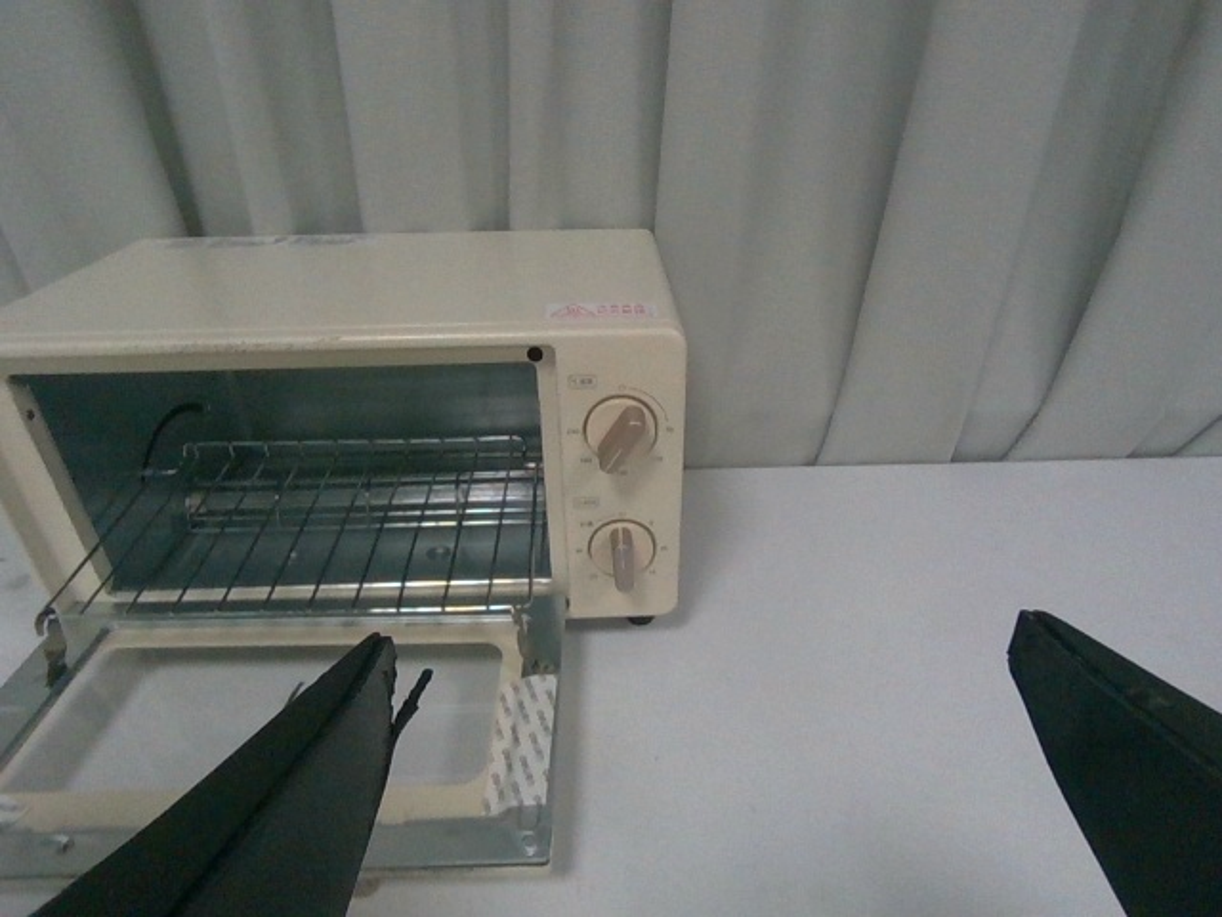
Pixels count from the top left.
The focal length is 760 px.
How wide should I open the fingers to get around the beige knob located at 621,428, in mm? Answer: That'd be about 32mm.
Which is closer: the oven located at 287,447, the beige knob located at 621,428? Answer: Going with the beige knob.
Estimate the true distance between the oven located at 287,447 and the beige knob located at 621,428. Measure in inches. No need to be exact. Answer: Approximately 11in.
